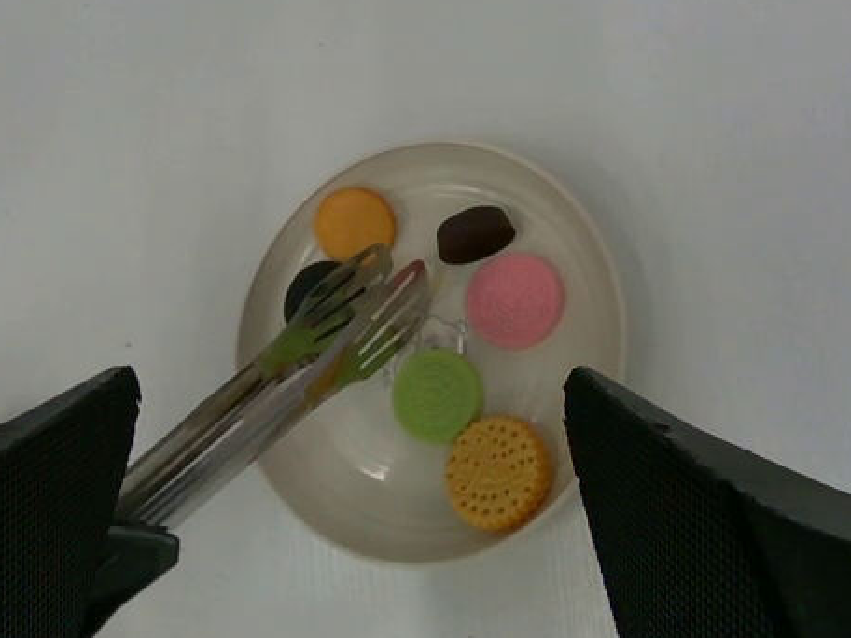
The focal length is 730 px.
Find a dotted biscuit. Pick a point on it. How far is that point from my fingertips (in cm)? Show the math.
Where the fingertips would meet: pixel (345, 378), depth: about 14.9 cm
Dotted biscuit: pixel (499, 463), depth: about 30.8 cm
Ahead = object depth - fingertip depth = 30.8 - 14.9 = 15.9 cm
Right of the fingertips: about 6.1 cm
Down from the fingertips: about 5.8 cm
Total distance = sqrt(ahead^2 + right^2 + down^2) = sqrt(15.9^2 + 6.1^2 + 5.8^2) = 18.0 cm
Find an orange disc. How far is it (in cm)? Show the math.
Pixel: (353, 217)
Edges: (316, 233), (391, 209)
Size in the image = sqrt((391 - 316)^2 + (233 - 209)^2) = 79 px
Physical size: about 4.1 cm
Depth = focal length * physical size / size in the image = 730 * 4.1 / 79 = 37.9 cm
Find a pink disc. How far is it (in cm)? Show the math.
Pixel: (516, 291)
Edges: (493, 344), (537, 255)
Size in the image = sqrt((537 - 493)^2 + (344 - 255)^2) = 99 px
Physical size: about 4.5 cm
Depth = focal length * physical size / size in the image = 730 * 4.5 / 99 = 33.2 cm
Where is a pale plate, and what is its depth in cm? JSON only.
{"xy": [349, 472], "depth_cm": 36.0}
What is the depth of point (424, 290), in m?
0.354
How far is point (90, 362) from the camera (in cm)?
47.8
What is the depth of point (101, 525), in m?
0.128
